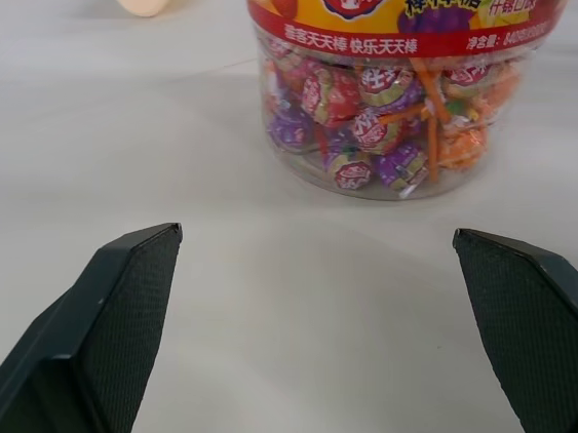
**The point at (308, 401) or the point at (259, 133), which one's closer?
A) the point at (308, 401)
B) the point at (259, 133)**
A)

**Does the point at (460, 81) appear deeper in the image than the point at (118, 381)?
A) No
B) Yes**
B)

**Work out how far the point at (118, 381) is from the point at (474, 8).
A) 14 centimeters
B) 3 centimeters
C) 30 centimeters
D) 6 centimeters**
A)

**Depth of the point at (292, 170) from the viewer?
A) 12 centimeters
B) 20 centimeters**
B)

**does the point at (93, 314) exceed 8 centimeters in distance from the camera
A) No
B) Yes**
A)

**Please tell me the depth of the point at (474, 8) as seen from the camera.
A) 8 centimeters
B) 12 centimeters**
B)

